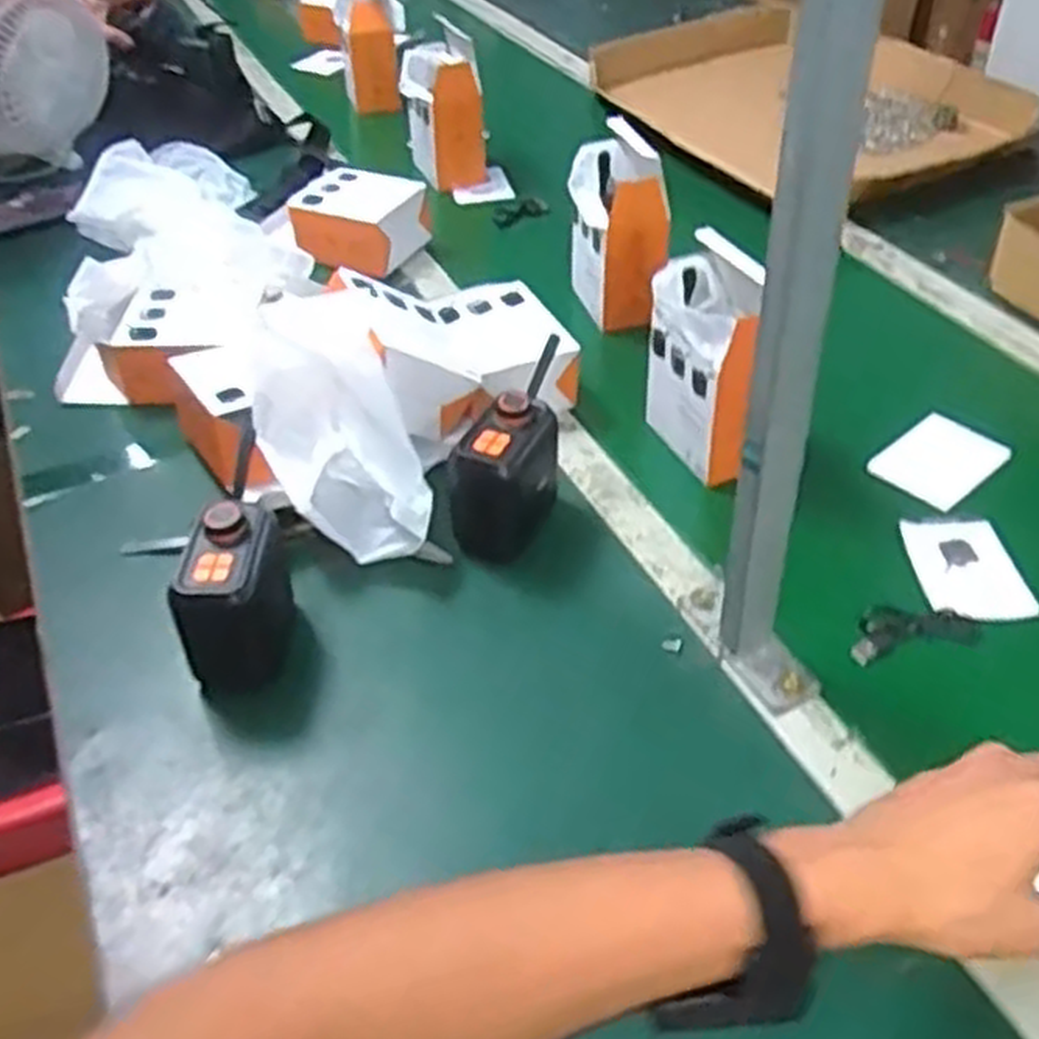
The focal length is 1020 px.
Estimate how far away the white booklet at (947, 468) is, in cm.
83.7
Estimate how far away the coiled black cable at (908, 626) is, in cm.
68.9
